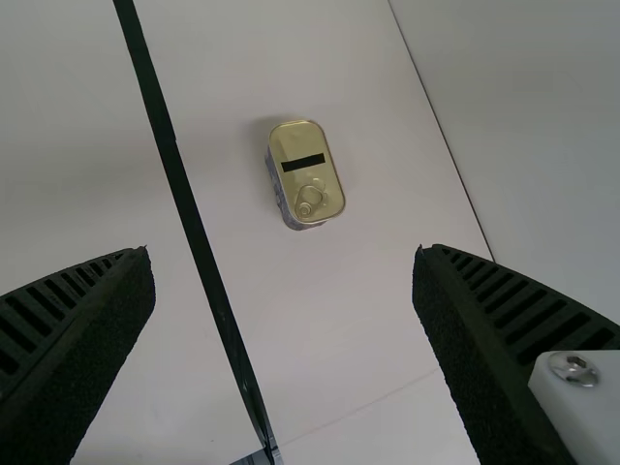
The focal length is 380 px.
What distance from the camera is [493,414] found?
0.217ft

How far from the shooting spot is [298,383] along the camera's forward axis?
36.6 cm

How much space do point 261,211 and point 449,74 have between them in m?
0.264

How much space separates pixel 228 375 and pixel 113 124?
0.871 ft

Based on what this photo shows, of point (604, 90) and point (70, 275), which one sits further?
point (604, 90)

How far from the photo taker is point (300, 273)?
1.269 feet

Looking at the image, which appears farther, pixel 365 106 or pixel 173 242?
pixel 365 106

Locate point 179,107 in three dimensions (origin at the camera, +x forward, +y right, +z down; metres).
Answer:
(0.389, -0.134, -0.128)

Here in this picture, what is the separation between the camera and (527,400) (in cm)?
6.0

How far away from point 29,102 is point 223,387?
0.324 m

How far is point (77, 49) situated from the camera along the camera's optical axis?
14.77 inches

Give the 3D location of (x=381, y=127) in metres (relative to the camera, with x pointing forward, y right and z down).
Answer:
(0.444, 0.082, -0.122)

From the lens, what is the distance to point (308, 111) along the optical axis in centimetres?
42.5

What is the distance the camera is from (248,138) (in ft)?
1.315

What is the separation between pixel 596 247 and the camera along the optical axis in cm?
33.3

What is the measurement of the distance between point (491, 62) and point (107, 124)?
383 mm

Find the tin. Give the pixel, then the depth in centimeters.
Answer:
(306, 170), 36.2 centimeters

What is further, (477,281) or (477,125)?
(477,125)
